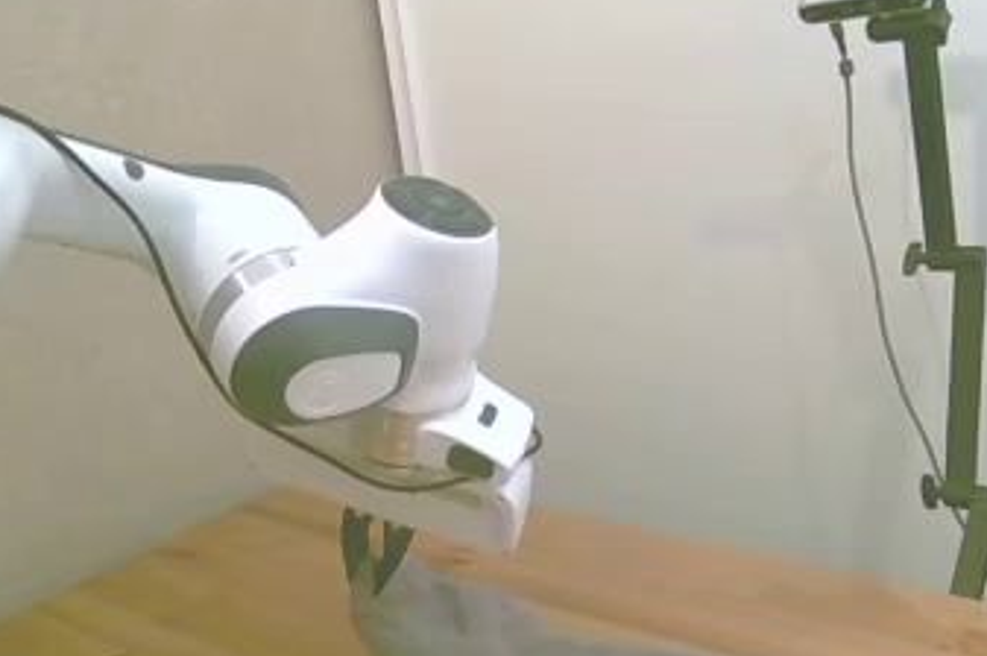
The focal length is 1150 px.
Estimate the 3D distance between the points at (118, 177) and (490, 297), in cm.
22.2
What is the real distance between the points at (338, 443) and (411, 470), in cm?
5.6
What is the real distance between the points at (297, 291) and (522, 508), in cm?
23.3
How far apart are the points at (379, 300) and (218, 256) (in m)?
0.097
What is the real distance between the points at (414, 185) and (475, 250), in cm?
5.4
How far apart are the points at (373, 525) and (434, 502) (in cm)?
6.4
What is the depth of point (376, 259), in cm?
63.9
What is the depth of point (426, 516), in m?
0.791
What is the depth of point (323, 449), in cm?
78.6
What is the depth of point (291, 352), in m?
0.615
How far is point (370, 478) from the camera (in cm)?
78.5
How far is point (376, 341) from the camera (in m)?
0.636
